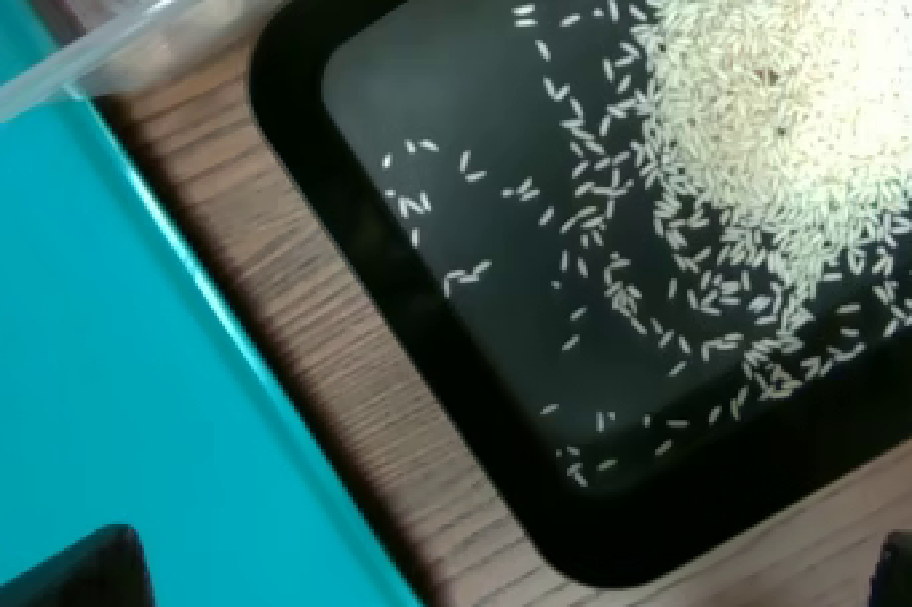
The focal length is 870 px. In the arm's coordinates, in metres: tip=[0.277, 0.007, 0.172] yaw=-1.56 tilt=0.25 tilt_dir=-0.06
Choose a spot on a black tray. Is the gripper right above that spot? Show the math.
Black tray: pixel (624, 528)
Spot straight below the gripper: (498, 268)
Gap right in the picture ≈ 0.040 m
Gap up in the picture ≈ -0.080 m
Picture right, in the arm's axes = (cos(yaw), sin(yaw)) = (cos(-1.56), sin(-1.56)) = (0.011, -1.000)
Picture up, in the arm's axes = (-sin(yaw), cos(yaw)) = (1.000, 0.011)
Move = gap right * picture right + gap up * picture up = 0.040 * (0.011, -1.000) + (-0.080) * (1.000, 0.011) = (-0.080, -0.041) m
Target = tip + move = (0.277, 0.007) + (-0.080, -0.041) = (0.197, -0.034) m
Distance to move = sqrt((-0.080)^2 + (-0.041)^2) = 0.090 m
Lined up (within 0.02 m)? 0.090 >= 0.02, so no
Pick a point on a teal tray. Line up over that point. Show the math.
Teal tray: pixel (17, 394)
Spot straight below the gripper: (498, 268)
Gap right in the picture ≈ -0.153 m
Gap up in the picture ≈ -0.041 m
Picture right, in the arm's axes = (cos(yaw), sin(yaw)) = (cos(-1.56), sin(-1.56)) = (0.011, -1.000)
Picture up, in the arm's axes = (-sin(yaw), cos(yaw)) = (1.000, 0.011)
Move = gap right * picture right + gap up * picture up = -0.153 * (0.011, -1.000) + (-0.041) * (1.000, 0.011) = (-0.043, 0.153) m
Target = tip + move = (0.277, 0.007) + (-0.043, 0.153) = (0.234, 0.160) m
Distance to move = sqrt((-0.043)^2 + 0.153^2) = 0.159 m
Lined up before moving (within 0.02 m)? 0.159 >= 0.02, so no
